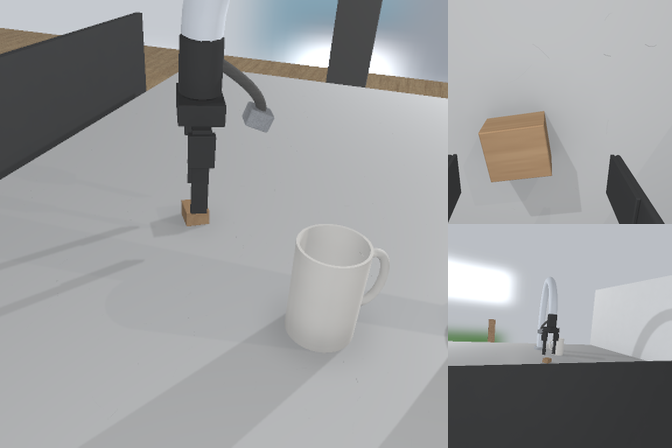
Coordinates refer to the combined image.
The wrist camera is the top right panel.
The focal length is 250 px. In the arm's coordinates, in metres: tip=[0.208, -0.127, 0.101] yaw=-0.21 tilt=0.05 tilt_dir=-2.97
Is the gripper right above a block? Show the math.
Block: at (516, 147)
Going straight down, the gripper lands at: (535, 153)
Error right in the image ≈ -0.011 m
Error up in the image ≈ 0.005 m
Image right, in the arm's axes = (cos(yaw), sin(yaw)) = (cos(-0.21), sin(-0.21)) = (0.978, -0.208)
Image up, in the arm's axes = (-sin(yaw), cos(yaw)) = (0.208, 0.978)
Move = error right × image right + error up × image up = -0.011 × (0.978, -0.208) + 0.005 × (0.208, 0.978) = (-0.010, 0.007) m
Target = tip + move = (0.208, -0.127) + (-0.010, 0.007) = (0.198, -0.120) m
Distance to move = √((-0.010)² + 0.007²) = 0.012 m
Lined up (within 0.02 m)? 0.012 < 0.02, so yes
